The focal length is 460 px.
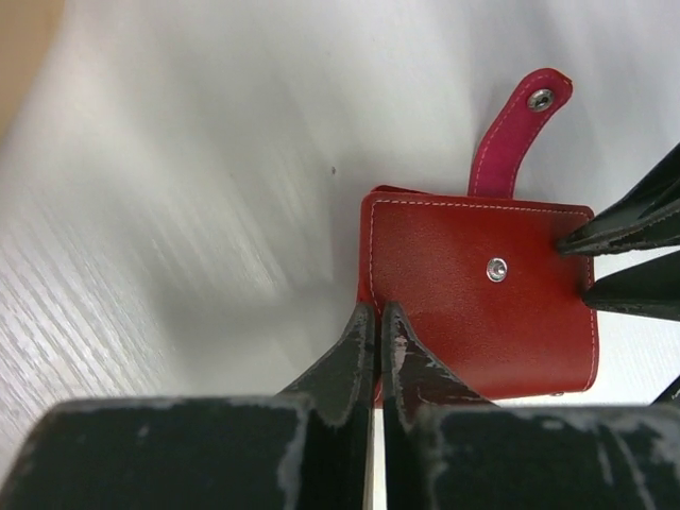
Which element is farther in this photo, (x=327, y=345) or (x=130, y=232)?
(x=327, y=345)

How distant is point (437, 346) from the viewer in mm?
153

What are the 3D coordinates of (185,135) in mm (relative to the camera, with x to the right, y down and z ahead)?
(-45, -35, 140)

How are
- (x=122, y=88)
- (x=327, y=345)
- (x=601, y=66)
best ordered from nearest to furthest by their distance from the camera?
1. (x=122, y=88)
2. (x=327, y=345)
3. (x=601, y=66)

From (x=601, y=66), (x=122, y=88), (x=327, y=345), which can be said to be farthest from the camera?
(x=601, y=66)

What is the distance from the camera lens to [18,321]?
12.8 centimetres

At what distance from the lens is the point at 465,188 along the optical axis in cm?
17.3

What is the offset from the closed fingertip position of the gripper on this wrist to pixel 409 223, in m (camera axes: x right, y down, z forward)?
(0.010, -0.029, 0.003)

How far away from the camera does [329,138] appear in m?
0.154

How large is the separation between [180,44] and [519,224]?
12.5 cm

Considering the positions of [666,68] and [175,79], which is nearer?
[175,79]

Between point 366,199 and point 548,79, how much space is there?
7.5 centimetres

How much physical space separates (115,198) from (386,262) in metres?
0.081

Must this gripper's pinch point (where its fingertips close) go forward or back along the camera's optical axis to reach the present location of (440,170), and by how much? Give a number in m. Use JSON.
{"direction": "forward", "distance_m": 0.020}

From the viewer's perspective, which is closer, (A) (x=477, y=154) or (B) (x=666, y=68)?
(A) (x=477, y=154)

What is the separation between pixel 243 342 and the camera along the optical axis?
0.484 feet

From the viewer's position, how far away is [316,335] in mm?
155

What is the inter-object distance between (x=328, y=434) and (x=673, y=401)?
0.255 m

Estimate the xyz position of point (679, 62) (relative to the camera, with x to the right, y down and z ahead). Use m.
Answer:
(0.171, -0.097, 0.213)

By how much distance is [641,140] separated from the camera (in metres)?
0.205

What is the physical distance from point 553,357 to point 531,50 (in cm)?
12.4

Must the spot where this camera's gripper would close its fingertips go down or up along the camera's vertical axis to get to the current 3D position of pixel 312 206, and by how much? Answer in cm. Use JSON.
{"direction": "up", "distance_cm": 3.5}

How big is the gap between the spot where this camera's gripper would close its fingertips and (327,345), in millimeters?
22

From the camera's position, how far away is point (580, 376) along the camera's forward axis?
168mm

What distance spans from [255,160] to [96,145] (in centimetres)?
4.3

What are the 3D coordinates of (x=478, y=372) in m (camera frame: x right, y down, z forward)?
(0.049, 0.041, 0.156)

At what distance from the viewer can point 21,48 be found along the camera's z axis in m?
0.117
